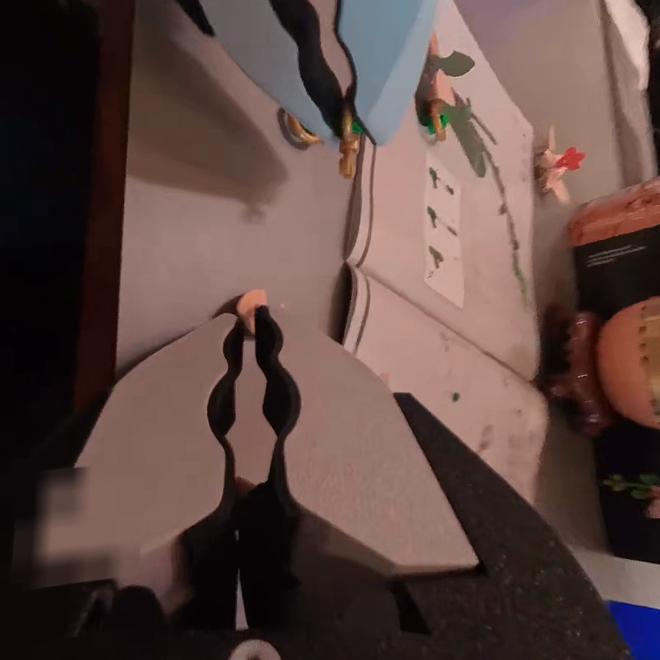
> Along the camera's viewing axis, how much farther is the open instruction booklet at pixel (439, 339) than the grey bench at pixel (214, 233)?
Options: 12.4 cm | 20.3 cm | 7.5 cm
7.5 cm
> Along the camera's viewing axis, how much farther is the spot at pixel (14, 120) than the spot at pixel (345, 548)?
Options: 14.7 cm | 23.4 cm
14.7 cm
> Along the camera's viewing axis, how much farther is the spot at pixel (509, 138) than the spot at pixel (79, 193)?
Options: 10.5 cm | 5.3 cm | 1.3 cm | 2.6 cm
10.5 cm
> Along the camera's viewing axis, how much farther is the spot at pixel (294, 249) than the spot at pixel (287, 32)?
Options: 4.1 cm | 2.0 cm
4.1 cm
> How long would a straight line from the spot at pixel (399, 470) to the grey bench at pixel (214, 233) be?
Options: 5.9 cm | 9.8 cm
9.8 cm
